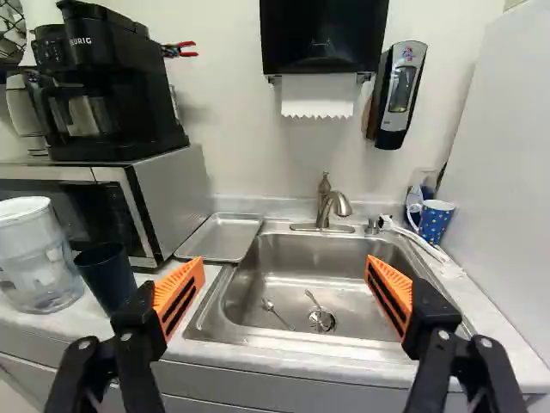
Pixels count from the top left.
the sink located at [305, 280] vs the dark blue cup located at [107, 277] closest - The dark blue cup.
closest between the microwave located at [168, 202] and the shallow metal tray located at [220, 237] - The microwave.
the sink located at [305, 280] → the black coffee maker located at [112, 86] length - 33.9 inches.
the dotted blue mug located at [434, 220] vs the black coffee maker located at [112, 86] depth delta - 5.9 inches.
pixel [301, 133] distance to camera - 30.8 inches.
